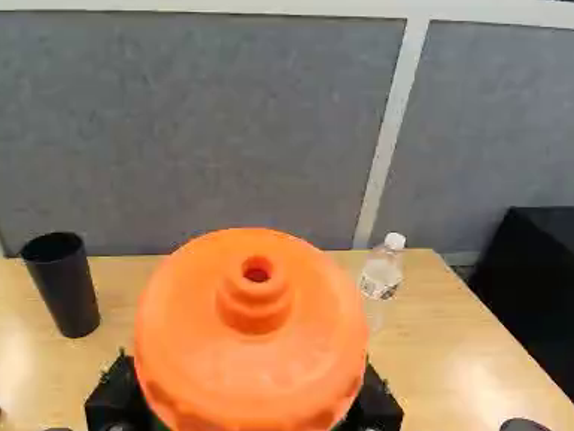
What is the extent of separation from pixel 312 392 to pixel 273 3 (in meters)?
0.682

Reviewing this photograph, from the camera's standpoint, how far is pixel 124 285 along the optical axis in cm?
68.6

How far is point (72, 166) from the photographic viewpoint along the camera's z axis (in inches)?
27.31

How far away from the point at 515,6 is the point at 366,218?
448 mm

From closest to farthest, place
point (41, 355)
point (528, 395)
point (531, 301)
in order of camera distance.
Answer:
point (41, 355), point (528, 395), point (531, 301)

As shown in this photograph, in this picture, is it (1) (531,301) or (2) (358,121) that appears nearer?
(2) (358,121)

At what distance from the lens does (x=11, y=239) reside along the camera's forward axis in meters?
0.730

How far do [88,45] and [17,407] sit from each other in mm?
591

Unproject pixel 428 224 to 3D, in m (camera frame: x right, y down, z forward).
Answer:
(0.344, 0.028, 0.933)

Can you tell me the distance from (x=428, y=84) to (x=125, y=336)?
73.8 cm

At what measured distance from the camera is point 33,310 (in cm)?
59.3

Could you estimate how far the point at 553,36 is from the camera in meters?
0.775

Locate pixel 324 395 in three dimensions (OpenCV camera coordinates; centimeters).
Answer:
(1.0, 4.8, 8.9)

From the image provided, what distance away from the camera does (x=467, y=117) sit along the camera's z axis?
2.688ft

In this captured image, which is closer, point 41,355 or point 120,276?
point 41,355

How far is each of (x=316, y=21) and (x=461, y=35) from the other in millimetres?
269

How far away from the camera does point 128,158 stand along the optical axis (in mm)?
712

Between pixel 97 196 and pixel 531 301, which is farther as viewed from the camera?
pixel 531 301

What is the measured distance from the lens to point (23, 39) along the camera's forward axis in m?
0.591

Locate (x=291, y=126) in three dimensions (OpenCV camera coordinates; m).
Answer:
(0.004, -0.172, 0.751)

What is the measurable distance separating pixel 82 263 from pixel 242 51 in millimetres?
453

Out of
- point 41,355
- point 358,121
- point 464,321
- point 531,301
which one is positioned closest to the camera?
point 41,355

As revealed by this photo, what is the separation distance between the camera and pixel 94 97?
25.64 inches
